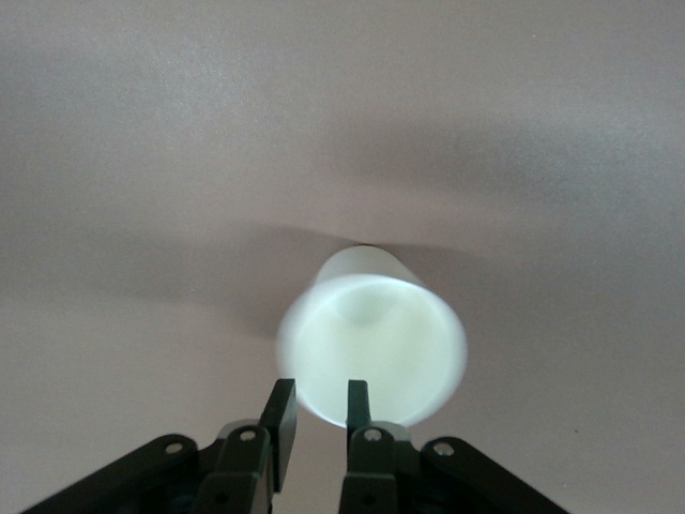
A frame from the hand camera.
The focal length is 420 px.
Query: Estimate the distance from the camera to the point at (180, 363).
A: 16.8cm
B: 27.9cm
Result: B
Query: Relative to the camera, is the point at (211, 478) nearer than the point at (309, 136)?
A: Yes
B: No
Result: A
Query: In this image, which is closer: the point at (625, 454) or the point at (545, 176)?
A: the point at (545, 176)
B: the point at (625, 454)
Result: A
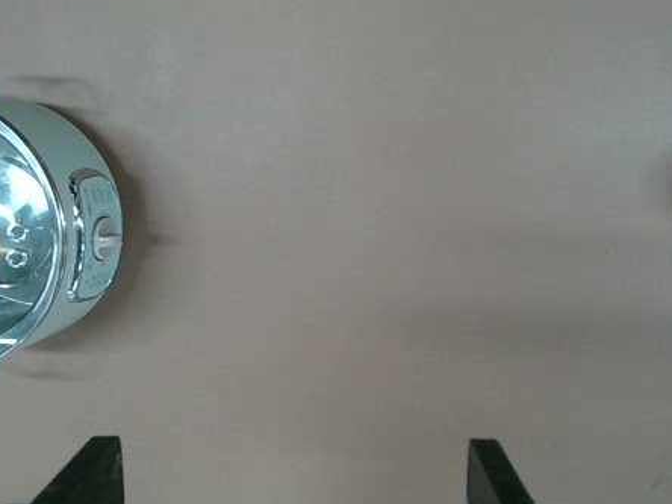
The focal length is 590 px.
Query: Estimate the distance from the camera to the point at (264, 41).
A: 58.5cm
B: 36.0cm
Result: A
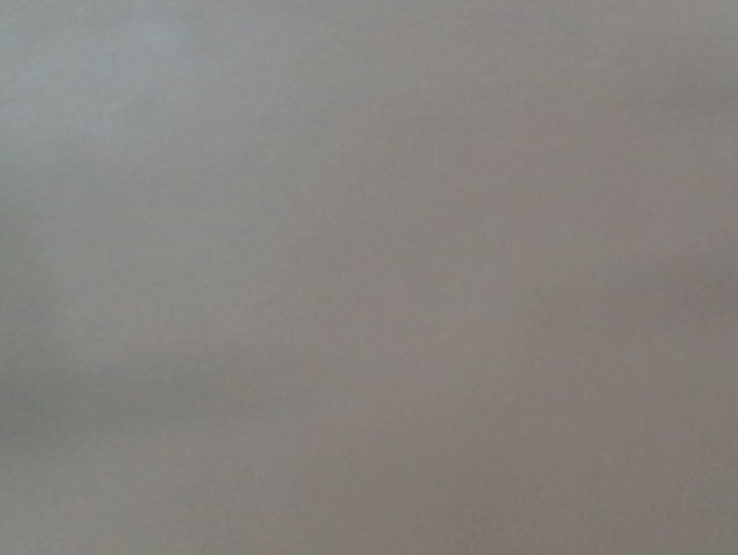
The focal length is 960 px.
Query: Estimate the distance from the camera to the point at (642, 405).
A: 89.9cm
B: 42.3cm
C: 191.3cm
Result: B
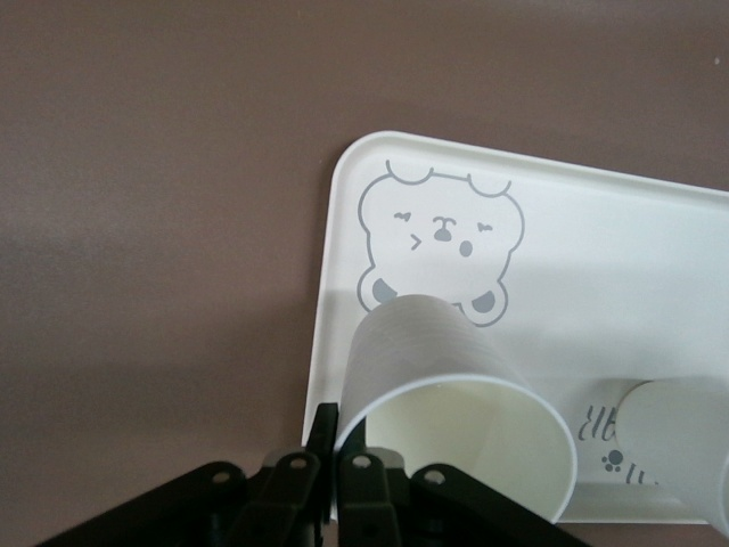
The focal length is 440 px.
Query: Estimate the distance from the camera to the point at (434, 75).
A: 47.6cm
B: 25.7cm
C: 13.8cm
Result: B
